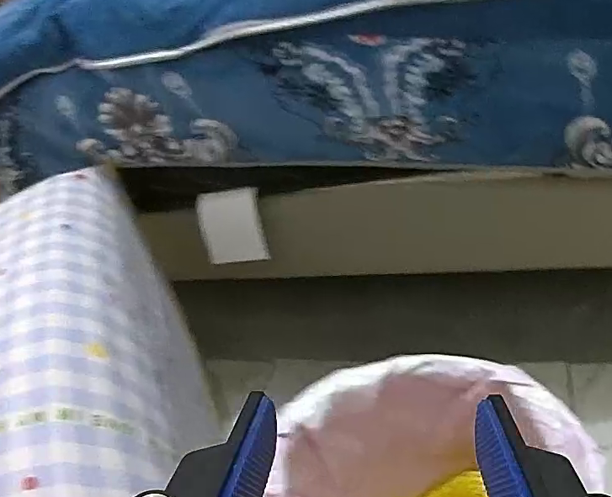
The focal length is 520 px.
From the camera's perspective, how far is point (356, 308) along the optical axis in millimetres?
851

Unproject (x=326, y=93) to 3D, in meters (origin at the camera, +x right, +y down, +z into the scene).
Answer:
(0.018, -0.156, 0.508)

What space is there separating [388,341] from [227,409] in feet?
0.88

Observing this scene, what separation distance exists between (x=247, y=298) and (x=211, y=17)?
562 millimetres

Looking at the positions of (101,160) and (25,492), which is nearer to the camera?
(25,492)

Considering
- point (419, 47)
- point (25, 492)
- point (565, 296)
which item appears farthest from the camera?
point (565, 296)

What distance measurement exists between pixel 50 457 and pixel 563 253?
0.60m

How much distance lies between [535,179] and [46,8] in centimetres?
61.7

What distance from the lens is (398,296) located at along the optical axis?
0.85 metres

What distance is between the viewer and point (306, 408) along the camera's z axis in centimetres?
40.6

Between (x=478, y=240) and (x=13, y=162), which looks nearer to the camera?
(x=478, y=240)

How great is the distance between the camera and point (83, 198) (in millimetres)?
523

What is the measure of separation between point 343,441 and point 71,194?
1.234 ft

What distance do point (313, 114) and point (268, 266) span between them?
0.26 m

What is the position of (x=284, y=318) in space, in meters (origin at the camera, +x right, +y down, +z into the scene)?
(-0.036, 0.118, 0.878)

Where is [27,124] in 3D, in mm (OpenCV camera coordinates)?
(-388, -174, 630)

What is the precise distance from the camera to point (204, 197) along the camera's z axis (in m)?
0.66

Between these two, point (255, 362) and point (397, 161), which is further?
point (255, 362)

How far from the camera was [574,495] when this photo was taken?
0.238 ft

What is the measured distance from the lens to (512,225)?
0.60 meters

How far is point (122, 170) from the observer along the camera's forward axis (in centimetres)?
66.8

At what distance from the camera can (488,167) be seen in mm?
526

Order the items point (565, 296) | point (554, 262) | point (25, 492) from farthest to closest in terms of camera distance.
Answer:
point (565, 296)
point (554, 262)
point (25, 492)
